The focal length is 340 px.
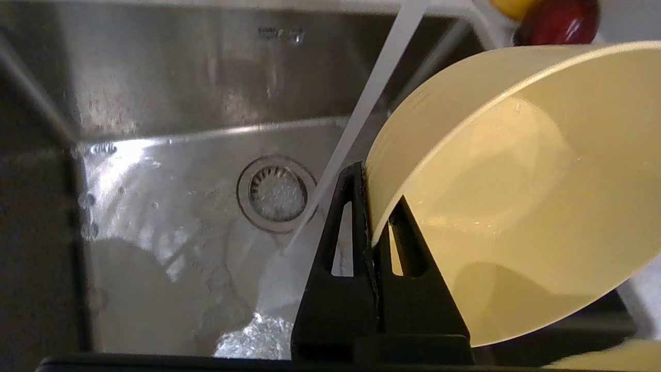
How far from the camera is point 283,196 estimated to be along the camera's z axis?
0.480m

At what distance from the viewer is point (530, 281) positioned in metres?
0.153

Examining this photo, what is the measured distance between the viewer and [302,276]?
1.453 feet

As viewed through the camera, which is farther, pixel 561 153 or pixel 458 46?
pixel 458 46

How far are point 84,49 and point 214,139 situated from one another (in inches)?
7.32

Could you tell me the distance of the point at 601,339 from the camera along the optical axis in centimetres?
35.3

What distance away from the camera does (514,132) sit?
0.154m

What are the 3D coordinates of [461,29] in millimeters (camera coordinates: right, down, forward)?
(179, -222, 458)

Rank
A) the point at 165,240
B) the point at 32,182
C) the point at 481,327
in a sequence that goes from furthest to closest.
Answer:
the point at 165,240 → the point at 32,182 → the point at 481,327

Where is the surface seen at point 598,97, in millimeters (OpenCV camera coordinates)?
(102, -36, 128)

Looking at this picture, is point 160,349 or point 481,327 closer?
point 481,327

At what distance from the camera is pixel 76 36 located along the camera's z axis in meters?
0.296

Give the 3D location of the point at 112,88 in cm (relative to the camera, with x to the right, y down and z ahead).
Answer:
(-23.2, -10.9, 35.4)

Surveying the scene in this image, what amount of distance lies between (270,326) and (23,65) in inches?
14.01

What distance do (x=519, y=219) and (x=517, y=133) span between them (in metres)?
0.043

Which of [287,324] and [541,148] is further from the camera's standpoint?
[287,324]

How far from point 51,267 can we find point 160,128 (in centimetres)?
20.0

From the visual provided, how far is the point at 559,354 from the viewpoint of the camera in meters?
0.364

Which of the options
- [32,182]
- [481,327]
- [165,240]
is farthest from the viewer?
[165,240]

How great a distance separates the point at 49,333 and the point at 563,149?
39.2 centimetres

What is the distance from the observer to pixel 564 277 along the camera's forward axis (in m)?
0.147

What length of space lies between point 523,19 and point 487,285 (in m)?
0.415

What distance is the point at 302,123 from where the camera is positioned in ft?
1.709
